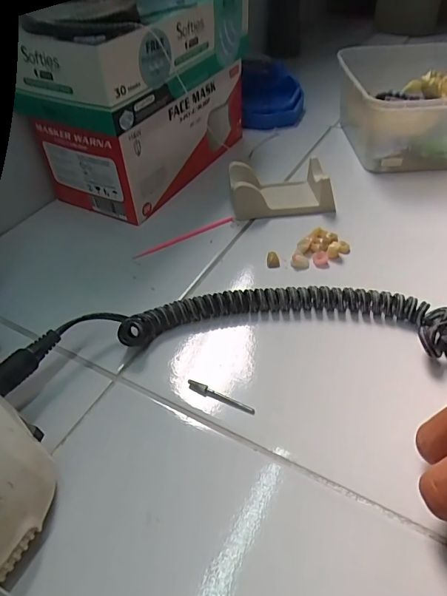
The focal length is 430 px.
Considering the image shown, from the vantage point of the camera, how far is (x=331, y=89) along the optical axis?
0.663m

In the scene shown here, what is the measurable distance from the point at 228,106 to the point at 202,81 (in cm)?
5.9

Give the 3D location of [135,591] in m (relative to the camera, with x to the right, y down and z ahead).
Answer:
(-0.041, 0.136, 0.198)

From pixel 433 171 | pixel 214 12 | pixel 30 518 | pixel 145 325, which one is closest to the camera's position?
pixel 30 518

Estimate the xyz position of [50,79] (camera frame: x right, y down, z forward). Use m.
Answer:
(-0.122, -0.154, 0.301)

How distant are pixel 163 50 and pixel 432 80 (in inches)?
10.82

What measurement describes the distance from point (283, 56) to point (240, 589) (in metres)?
0.690

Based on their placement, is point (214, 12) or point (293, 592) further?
point (214, 12)

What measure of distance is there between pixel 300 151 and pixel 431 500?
42.1cm

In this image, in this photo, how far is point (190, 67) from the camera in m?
0.353

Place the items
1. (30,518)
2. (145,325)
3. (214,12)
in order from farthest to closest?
(214,12), (145,325), (30,518)

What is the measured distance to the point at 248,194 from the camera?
1.192 ft

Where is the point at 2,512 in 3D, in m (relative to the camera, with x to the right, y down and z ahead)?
(-0.094, 0.092, 0.182)

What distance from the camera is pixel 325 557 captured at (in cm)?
20.3

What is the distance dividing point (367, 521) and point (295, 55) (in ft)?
2.142

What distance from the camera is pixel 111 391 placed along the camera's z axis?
0.265 metres

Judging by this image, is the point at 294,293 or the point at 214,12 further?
the point at 214,12

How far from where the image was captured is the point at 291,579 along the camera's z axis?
7.78 inches

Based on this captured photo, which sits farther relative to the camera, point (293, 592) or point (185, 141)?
point (185, 141)

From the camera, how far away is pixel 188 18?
0.327 m

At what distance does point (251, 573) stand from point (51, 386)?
0.158 m

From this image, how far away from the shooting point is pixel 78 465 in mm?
235

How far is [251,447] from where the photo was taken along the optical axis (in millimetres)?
236
